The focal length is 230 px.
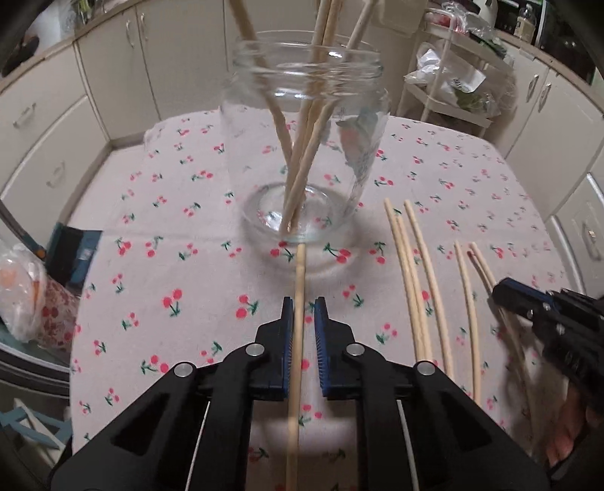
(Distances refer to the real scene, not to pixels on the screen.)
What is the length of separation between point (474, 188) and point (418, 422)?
0.262 metres

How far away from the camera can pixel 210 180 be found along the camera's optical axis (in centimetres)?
18.9

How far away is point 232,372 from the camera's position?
6.6cm

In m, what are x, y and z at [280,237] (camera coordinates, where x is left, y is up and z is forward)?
(0.013, 0.006, 0.159)

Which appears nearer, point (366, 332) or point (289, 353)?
point (289, 353)

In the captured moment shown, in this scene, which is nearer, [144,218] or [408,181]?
[144,218]

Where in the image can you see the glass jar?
[307,151]

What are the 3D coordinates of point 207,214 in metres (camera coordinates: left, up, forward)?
(0.072, 0.024, 0.169)

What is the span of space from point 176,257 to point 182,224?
0.030 metres

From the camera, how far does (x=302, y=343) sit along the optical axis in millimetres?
126

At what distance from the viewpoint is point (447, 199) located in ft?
0.647

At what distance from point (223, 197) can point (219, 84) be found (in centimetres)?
93.5

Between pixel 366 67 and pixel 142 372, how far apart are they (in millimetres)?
197

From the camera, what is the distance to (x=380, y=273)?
0.498 ft

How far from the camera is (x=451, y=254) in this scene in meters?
0.163

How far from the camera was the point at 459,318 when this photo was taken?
134 mm

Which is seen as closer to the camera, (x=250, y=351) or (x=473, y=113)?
(x=250, y=351)

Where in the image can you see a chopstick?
(298, 287)

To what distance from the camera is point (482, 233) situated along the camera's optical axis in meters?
0.178
